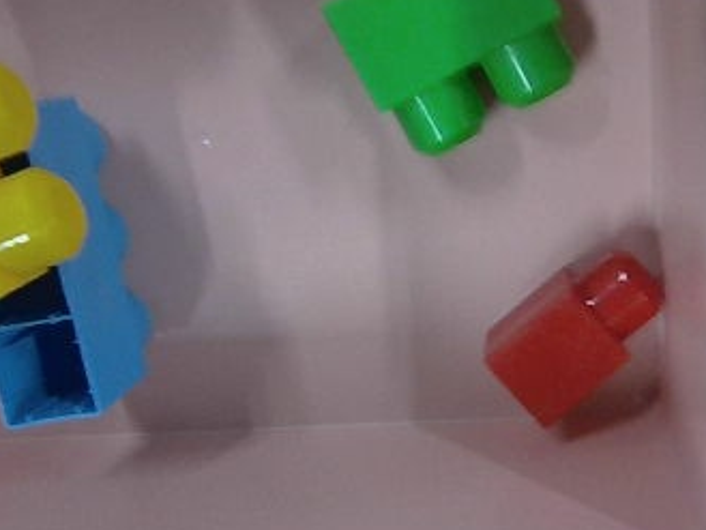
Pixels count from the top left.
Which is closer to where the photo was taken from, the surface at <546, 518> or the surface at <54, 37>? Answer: surface at <546, 518>
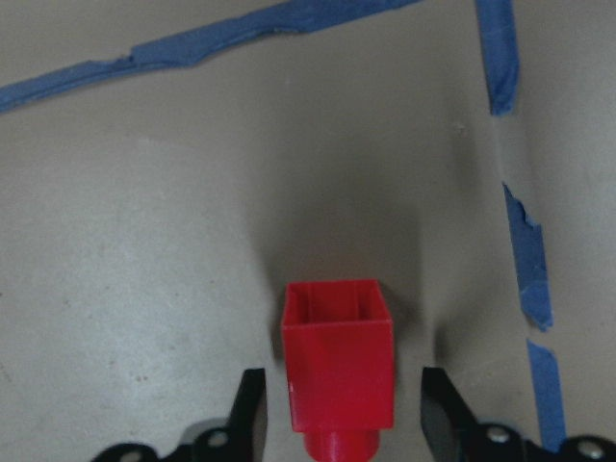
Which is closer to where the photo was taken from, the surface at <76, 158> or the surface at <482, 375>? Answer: surface at <76, 158>
